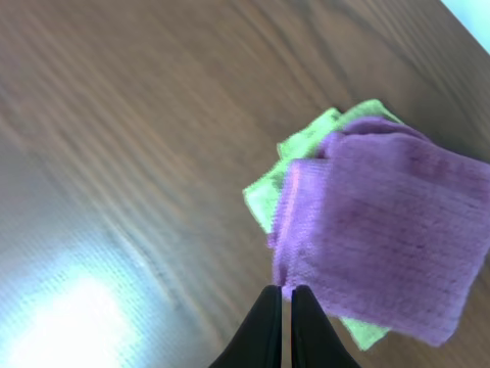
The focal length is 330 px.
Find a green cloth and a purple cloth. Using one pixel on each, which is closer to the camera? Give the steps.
Green cloth: at (262, 193), depth: about 24.4 cm
Purple cloth: at (387, 215), depth: about 20.3 cm
Comparison: 20.3 < 24.4
Answer: purple cloth
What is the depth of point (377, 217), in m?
0.202
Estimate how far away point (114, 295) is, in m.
0.247
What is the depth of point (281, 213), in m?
0.206
